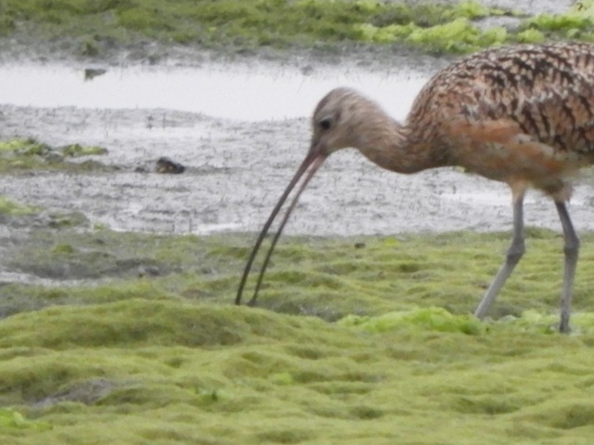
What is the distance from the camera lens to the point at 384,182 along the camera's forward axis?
993 inches

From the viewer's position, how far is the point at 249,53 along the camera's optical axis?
34519mm

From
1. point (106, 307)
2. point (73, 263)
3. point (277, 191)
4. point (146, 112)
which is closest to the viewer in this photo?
point (106, 307)

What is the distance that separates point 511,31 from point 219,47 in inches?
103

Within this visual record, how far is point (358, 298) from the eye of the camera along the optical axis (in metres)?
17.7

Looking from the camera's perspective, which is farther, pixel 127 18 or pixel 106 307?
pixel 127 18

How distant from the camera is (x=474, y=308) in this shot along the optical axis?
58.4 ft

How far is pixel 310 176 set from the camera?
705 inches

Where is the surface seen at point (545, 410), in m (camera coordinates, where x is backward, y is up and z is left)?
(-13.62, -0.62, -0.82)

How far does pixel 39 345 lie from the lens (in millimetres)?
15181

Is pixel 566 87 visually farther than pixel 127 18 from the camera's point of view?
No

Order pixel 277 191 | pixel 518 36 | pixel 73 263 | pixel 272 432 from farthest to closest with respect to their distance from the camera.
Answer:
pixel 518 36
pixel 277 191
pixel 73 263
pixel 272 432

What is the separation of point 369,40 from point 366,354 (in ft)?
67.0

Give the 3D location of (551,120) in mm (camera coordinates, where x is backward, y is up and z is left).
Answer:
(-17340, 430, -1068)

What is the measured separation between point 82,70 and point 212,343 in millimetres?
17647

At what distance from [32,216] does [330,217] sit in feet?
6.88

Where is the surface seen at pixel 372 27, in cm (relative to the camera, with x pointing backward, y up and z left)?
(-3600, 170, -66)

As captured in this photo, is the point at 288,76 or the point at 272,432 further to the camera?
the point at 288,76

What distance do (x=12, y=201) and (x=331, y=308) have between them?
5.40 meters

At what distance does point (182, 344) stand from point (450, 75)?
2.87 metres

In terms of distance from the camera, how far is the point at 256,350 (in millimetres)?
14874

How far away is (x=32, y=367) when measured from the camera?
45.8ft

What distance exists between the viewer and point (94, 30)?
115ft
